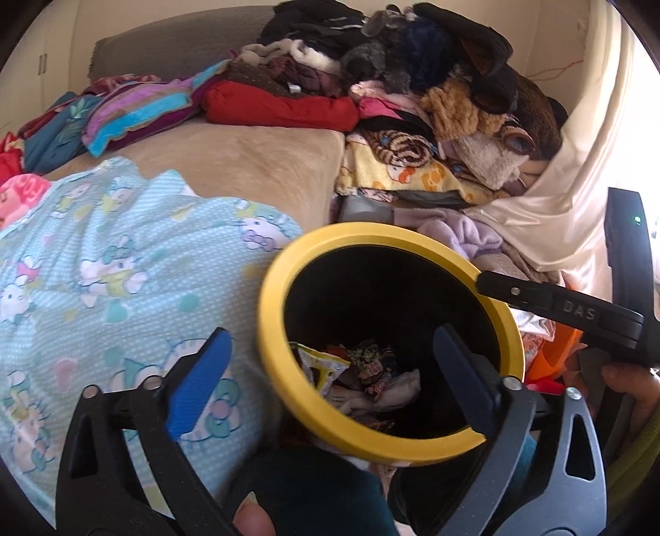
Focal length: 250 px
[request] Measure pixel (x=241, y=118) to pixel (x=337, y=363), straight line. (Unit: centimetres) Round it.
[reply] Around 71 centimetres, point to point.
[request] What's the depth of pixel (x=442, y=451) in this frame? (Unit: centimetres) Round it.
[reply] Around 12 centimetres.
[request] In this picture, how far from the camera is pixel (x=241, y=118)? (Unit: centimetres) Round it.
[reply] Around 65 centimetres.
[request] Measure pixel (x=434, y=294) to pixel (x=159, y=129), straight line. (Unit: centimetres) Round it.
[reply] 81 centimetres or so.
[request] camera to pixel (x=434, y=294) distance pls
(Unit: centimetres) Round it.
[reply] Approximately 32 centimetres.
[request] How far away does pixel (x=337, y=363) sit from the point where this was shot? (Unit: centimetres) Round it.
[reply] I'd estimate 33 centimetres.
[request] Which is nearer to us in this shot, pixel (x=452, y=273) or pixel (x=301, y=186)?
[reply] Pixel (x=452, y=273) is the nearer one.
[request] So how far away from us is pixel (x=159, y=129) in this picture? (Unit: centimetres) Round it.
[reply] The depth is 55 centimetres.
